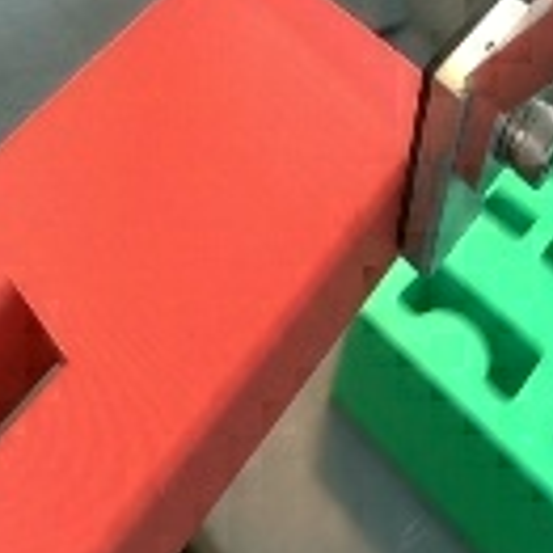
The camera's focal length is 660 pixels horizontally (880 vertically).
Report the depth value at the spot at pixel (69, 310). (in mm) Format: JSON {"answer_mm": 101}
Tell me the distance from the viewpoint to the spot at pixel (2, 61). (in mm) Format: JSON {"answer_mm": 385}
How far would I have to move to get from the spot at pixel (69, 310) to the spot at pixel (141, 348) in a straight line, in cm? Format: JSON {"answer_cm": 1.2}
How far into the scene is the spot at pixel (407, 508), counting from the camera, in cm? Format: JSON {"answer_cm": 30.4}
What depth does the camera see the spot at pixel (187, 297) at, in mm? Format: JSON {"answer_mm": 102}
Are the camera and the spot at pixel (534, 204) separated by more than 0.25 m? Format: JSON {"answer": true}
